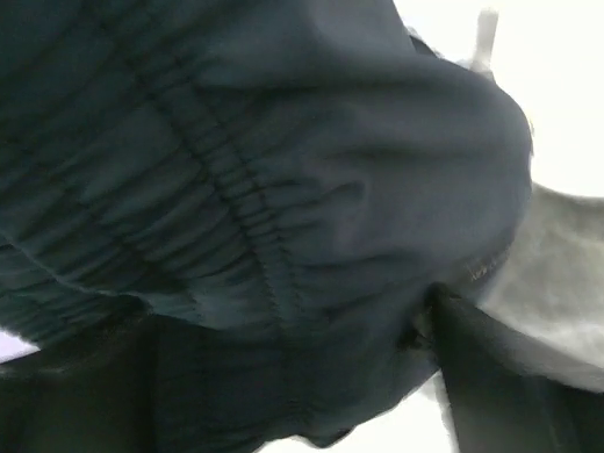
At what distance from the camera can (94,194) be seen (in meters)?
0.087

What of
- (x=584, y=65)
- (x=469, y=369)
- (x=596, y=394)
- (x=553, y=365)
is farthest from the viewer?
(x=584, y=65)

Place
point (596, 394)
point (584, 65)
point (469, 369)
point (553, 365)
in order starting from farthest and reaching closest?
1. point (584, 65)
2. point (469, 369)
3. point (553, 365)
4. point (596, 394)

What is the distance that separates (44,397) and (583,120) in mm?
414

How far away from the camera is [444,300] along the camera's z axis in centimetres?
12.4

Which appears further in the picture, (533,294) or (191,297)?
(533,294)

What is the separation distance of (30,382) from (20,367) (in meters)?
0.012

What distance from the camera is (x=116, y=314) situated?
0.363ft

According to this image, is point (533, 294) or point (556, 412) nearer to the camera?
point (556, 412)

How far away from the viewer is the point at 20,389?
0.066m

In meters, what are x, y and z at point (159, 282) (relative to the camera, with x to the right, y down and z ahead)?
(-0.030, 0.012, 0.098)

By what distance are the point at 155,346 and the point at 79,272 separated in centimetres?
3.0

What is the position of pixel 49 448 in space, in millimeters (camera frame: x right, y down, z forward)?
(-39, 34, 71)

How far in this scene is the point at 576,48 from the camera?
0.377m

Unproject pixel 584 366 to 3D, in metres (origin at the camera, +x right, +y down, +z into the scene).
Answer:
(0.052, 0.026, 0.080)

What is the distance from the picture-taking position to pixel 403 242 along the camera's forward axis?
11.7cm

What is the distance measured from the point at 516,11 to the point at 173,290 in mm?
413

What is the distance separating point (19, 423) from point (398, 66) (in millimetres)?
96

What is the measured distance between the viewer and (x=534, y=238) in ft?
1.304

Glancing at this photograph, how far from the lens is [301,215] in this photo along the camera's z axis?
9.8 centimetres

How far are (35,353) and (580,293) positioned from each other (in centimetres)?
39.4

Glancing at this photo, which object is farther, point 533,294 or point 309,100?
point 533,294

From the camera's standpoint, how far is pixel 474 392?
97mm
